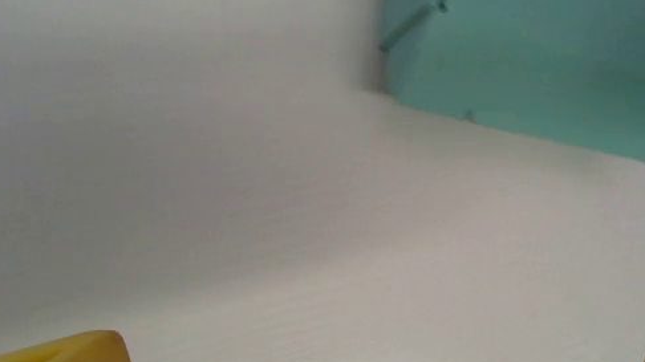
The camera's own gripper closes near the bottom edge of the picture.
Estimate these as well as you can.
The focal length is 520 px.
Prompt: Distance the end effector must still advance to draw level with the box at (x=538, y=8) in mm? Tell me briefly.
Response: 140mm in the pointing direction.

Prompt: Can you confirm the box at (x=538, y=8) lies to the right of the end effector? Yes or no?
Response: yes

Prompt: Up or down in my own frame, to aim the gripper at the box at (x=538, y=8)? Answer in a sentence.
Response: The gripper should go up.

